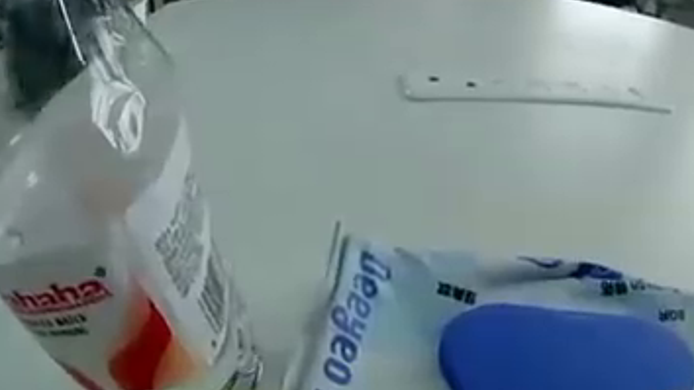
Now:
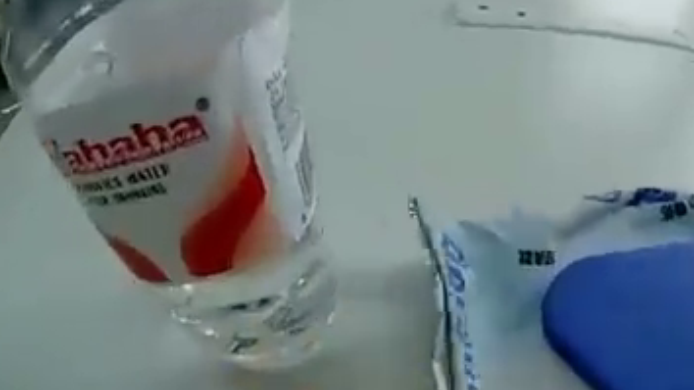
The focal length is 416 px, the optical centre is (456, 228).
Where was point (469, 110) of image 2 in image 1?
[408, 195]
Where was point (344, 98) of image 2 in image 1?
[287, 184]
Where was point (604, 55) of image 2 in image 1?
[553, 125]
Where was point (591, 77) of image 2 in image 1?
[537, 150]
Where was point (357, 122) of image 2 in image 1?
[298, 210]
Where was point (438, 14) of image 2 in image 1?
[387, 88]
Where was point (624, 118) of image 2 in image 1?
[568, 193]
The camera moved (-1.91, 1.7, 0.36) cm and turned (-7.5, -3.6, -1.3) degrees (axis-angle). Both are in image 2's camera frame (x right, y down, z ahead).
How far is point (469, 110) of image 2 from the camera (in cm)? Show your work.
Match in image 1: (408, 195)
Lens distortion: small
Without the rotation = (408, 195) rotated by (7.5, 3.6, 1.3) degrees = (435, 139)
Shift in x = 435 − 469 = -34 px
Pixels from centre = 435 − 456 = -21 px
Depth = (focal length × move right − pixels from centre × move ahead) / shift = (416 × (-1.91) − (-21) × 0.36) / (-34) = (-794.56 − (-7.56)) / (-34) = -787 / (-34) = 23.1 cm
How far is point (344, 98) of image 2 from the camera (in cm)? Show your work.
Match in image 1: (287, 184)
Lens distortion: too large to triangulate
Depth by eye ≈ 22.8 cm
